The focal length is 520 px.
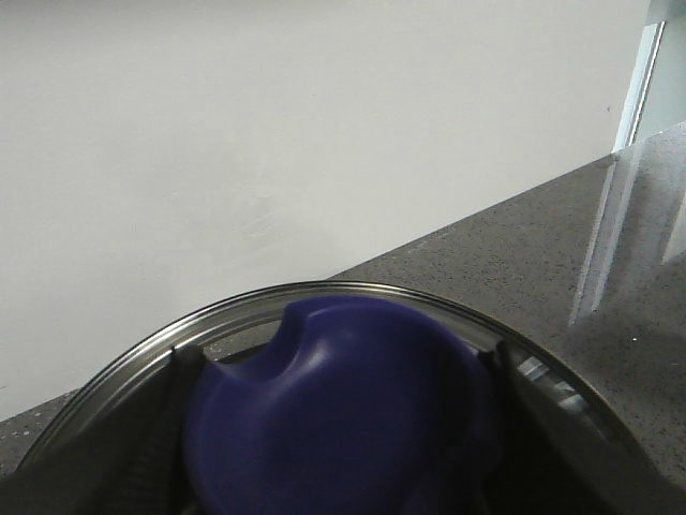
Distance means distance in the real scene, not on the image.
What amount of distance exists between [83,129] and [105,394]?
0.677 feet

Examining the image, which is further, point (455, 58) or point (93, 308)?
point (455, 58)

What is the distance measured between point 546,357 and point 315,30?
0.953ft

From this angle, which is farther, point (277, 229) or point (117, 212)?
point (277, 229)

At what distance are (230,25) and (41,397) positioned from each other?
28.5 centimetres

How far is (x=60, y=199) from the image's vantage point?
323 millimetres

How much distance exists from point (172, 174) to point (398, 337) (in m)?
0.291

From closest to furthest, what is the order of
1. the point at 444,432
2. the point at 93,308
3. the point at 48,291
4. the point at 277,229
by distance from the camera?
the point at 444,432, the point at 48,291, the point at 93,308, the point at 277,229

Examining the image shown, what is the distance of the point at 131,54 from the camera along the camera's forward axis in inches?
12.38

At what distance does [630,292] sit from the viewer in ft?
1.465

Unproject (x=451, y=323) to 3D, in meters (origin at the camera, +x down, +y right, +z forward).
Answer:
(0.031, 0.038, 0.183)

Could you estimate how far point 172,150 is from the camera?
1.153 feet

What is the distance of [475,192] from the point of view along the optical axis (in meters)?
0.554

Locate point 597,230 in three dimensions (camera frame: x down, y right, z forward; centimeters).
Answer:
(-0.4, 25.3, 52.7)

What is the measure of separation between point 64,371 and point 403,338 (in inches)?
13.69

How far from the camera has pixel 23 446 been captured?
33.9 cm

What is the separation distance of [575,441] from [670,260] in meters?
0.484

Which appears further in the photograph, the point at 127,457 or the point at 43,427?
the point at 43,427

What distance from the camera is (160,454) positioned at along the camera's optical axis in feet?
0.261

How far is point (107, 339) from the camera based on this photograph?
382 millimetres

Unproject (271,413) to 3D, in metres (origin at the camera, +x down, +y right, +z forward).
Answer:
(0.032, -0.013, 0.094)

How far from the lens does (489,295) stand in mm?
453

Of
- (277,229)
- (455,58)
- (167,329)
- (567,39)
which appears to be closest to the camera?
(167,329)
